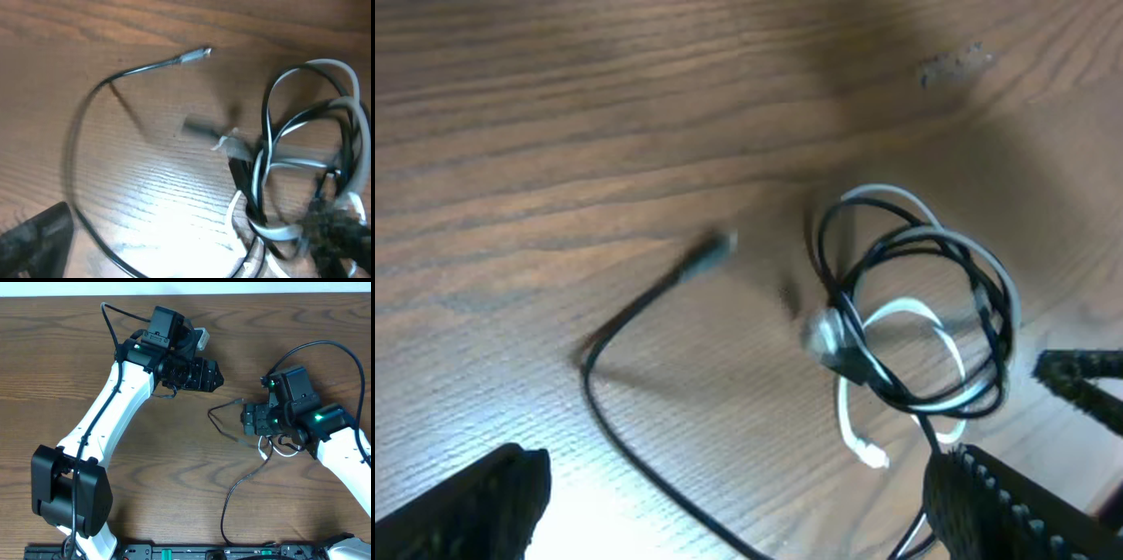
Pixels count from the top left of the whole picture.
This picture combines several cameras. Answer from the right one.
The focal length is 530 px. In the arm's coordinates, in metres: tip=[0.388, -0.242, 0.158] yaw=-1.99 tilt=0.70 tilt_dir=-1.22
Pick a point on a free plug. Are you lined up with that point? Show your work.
Free plug: pixel (713, 247)
Going straight down, the gripper lands at: (551, 364)
Offset right in the image ~ 0.080 m
Offset up in the image ~ 0.056 m
Image right, in the arm's axes = (cos(yaw), sin(yaw)) = (cos(-1.99), sin(-1.99)) = (-0.407, -0.913)
Image up, in the arm's axes = (-sin(yaw), cos(yaw)) = (0.913, -0.407)
Move = offset right * image right + offset up * image up = 0.080 * (-0.407, -0.913) + 0.056 * (0.913, -0.407) = (0.019, -0.096) m
Target = tip + move = (0.388, -0.242) + (0.019, -0.096) = (0.407, -0.338) m
Length of the move = sqrt(0.019**2 + (-0.096)**2) = 0.098 m
Lined up (within 0.02 m)? 0.098 >= 0.02, so no
